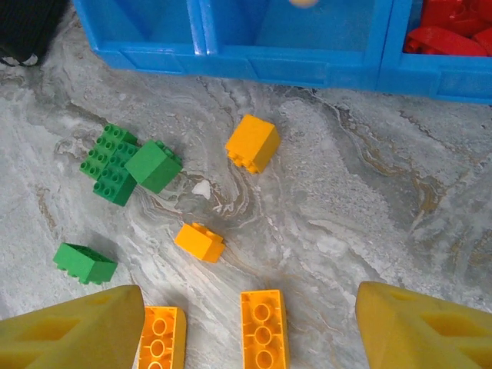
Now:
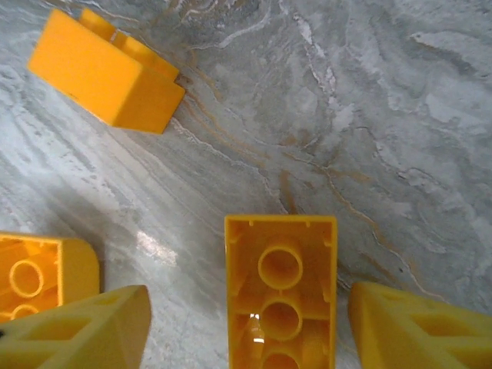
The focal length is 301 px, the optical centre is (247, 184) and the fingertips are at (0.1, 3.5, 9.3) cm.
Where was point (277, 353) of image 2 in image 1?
[262, 351]
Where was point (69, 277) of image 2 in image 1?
[178, 325]
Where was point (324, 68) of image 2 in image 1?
[278, 234]
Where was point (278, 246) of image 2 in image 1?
[260, 303]
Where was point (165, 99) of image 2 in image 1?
[218, 249]
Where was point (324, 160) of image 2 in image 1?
[281, 270]
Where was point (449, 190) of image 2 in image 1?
[331, 280]
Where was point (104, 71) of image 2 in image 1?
[200, 242]
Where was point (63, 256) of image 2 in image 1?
[176, 315]
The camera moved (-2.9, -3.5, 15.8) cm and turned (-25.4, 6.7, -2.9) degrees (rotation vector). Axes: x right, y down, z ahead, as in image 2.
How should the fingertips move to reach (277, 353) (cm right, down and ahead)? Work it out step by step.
Same point in image 1: (262, 351)
Lens distortion: small
Without the rotation = (262, 351) rotated by (25.4, -6.7, 2.9) degrees = (222, 203)
Shift in y = 203 - 353 = -150 px
Pixels from centre = 203 - 184 = 19 px
Depth = (focal length * move down - pixels from centre * move ahead) / shift = (301 * (-3.5) - 19 * 15.8) / (-150) = (-1053.5 - 300.2) / (-150) = -1353.7 / (-150) = 9.0 cm
Right of the camera = (x - centre x) * depth / focal length = (277 - 247) * 9.0 / 301 = 0.9 cm
Down from the camera = (y - centre y) * depth / focal length = (353 - 184) * 9.0 / 301 = 5.1 cm
From the fingertips = (right, down, depth) - fingertips = (0.9, 5.1, 9.0) - (0.1, 3.5, 9.3) = (0.8, 1.6, -0.3) cm
Is that point where the fingertips would close? maybe
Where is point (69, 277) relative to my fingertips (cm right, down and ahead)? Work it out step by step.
Same point in image 1: (178, 325)
Lens distortion: small
Without the rotation = (178, 325) rotated by (25.4, -6.7, 2.9) degrees = (144, 180)
Shift in y = 180 - 277 = -97 px
Pixels from centre = 180 - 184 = -4 px
Depth = (focal length * move down - pixels from centre * move ahead) / shift = (301 * (-3.5) - (-4) * 15.8) / (-97) = (-1053.5 - (-63.2)) / (-97) = -990.3 / (-97) = 10.2 cm
Right of the camera = (x - centre x) * depth / focal length = (69 - 247) * 10.2 / 301 = -6.0 cm
Down from the camera = (y - centre y) * depth / focal length = (277 - 184) * 10.2 / 301 = 3.2 cm
From the fingertips = (right, down, depth) - fingertips = (-6.0, 3.2, 10.2) - (0.1, 3.5, 9.3) = (-6.1, -0.3, 0.9) cm
Is that point where the fingertips would close? no
